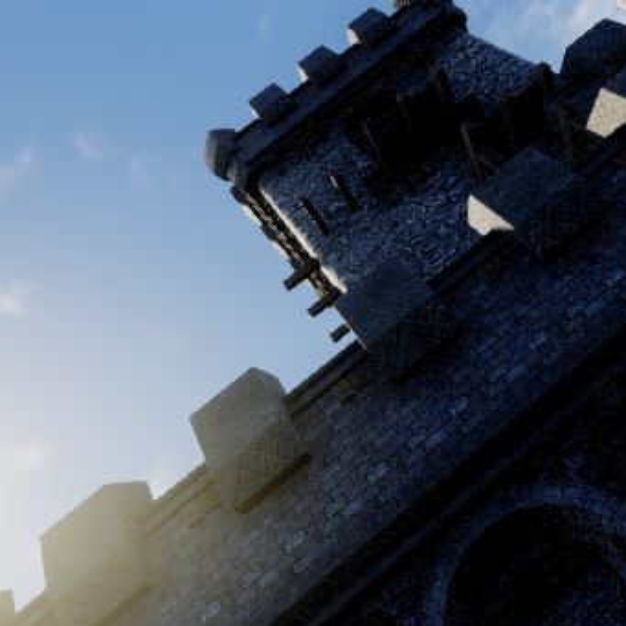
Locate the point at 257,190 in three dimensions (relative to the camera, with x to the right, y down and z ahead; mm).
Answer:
(-2008, -4758, 22406)

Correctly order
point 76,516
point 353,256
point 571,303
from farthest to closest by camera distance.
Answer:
point 353,256 → point 76,516 → point 571,303

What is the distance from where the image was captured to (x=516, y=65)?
18969mm

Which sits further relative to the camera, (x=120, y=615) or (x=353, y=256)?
(x=353, y=256)

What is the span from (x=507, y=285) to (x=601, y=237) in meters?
1.61

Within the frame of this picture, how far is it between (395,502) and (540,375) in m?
2.68

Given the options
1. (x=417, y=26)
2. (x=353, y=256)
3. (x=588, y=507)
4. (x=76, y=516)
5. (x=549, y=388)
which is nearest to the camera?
(x=588, y=507)

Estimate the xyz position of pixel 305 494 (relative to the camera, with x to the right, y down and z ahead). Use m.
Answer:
(-0.06, 2.64, 8.86)

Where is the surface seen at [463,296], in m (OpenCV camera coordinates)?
(2.47, -0.29, 9.33)

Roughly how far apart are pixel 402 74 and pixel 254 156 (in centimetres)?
639

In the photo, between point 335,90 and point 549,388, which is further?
point 335,90

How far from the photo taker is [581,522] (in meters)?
8.04

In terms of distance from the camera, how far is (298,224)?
19.8 metres

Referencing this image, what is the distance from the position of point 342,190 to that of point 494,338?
10.4 metres

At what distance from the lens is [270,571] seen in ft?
28.0

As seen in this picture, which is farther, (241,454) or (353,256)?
(353,256)

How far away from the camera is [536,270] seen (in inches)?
352

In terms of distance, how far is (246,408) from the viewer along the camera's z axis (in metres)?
9.51

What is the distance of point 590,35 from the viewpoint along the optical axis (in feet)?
46.5

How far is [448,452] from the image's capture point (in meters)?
8.17

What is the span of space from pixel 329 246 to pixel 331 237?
37 centimetres

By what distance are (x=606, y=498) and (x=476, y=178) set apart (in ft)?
37.6

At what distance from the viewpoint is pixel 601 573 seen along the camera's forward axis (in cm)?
2217
